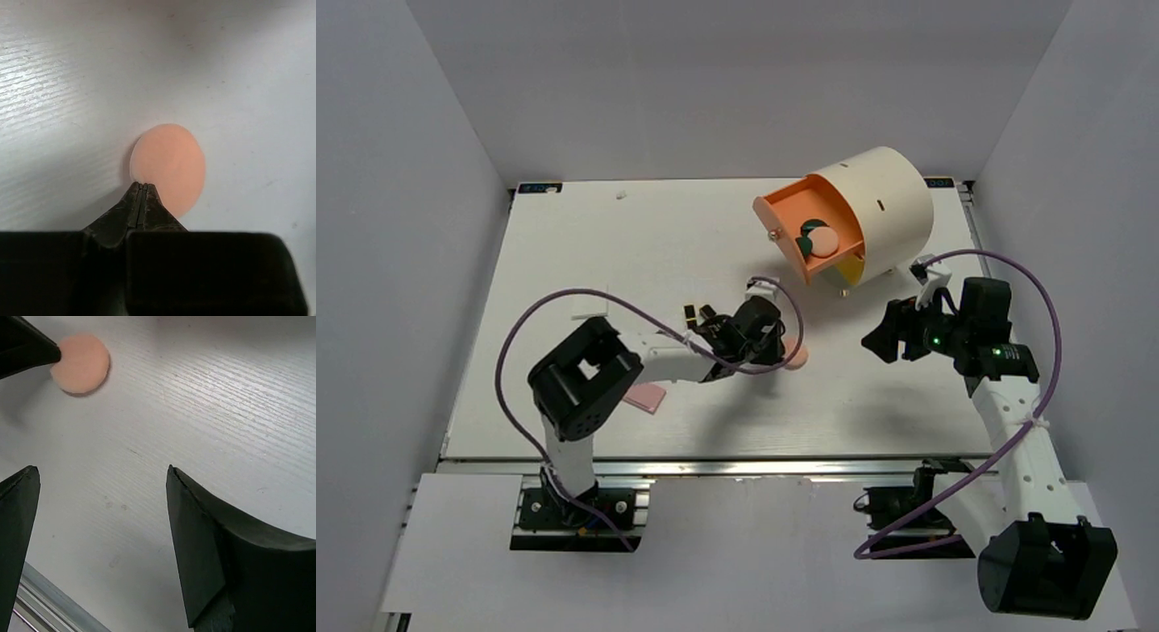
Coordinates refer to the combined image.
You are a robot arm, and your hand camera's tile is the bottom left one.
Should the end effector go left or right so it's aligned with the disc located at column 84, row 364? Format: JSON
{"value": "left"}
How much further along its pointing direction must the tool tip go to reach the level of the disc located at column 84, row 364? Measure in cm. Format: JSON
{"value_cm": 17.5}
